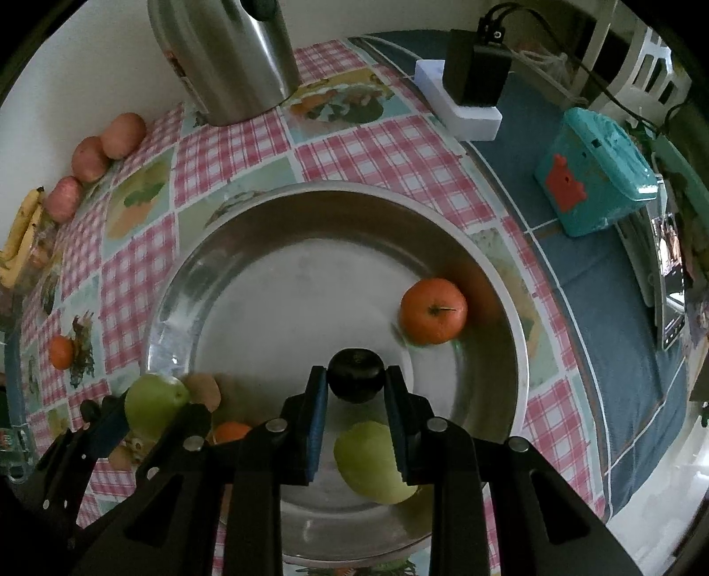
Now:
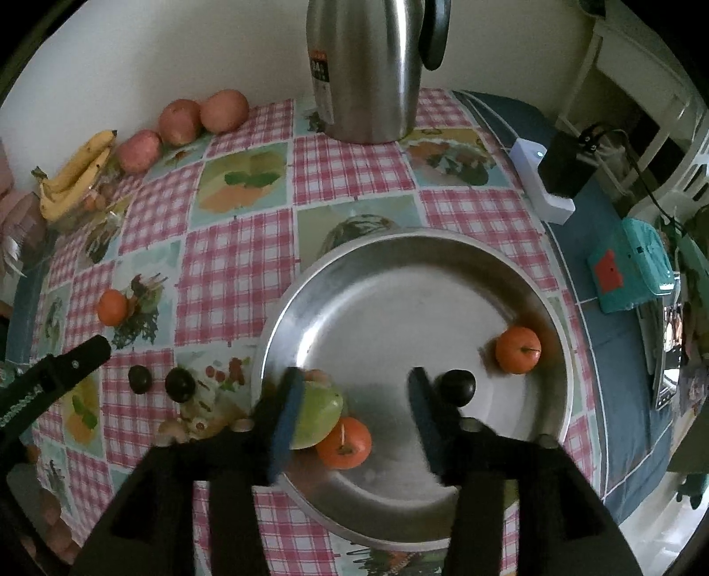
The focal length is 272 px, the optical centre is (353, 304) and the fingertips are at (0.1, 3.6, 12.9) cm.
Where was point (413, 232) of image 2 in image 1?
[274, 195]
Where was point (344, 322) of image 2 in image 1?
[220, 319]
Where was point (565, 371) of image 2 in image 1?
[509, 329]
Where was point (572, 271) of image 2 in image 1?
[514, 192]
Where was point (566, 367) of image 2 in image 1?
[509, 322]
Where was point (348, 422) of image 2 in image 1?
[228, 432]
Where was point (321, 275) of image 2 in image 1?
[182, 275]
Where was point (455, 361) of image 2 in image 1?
[355, 340]
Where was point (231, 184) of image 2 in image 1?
[128, 206]
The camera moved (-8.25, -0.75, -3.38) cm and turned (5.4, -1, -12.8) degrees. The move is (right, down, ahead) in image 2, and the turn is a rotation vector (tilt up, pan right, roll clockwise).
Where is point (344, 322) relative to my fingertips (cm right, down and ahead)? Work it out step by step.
Match in image 1: (220, 319)
Lens distortion: too large to triangulate
Depth by eye ≈ 20.7 cm
Right of the camera = (x - centre x) · depth / focal length = (344 - 353) · 20.7 / 272 = -0.7 cm
Down from the camera = (y - centre y) · depth / focal length = (322 - 304) · 20.7 / 272 = 1.4 cm
From the fingertips = (right, down, depth) - fingertips = (-0.7, 1.4, 20.7) - (0.1, 3.6, 12.9) = (-0.8, -2.2, 7.8) cm
Would closing now pinch that exact spot? no
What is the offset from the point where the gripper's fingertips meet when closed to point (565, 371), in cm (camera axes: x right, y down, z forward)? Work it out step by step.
Match in image 1: (509, 329)
Lens distortion: too large to triangulate
Depth by eye ≈ 15.5 cm
Right of the camera ≈ 16.1 cm
Down from the camera ≈ 5.1 cm
From the fingertips = (right, down, depth) - fingertips = (16.1, 5.1, 15.5) - (0.1, 3.6, 12.9) = (16.0, 1.5, 2.6) cm
Would closing now pinch that exact spot? no
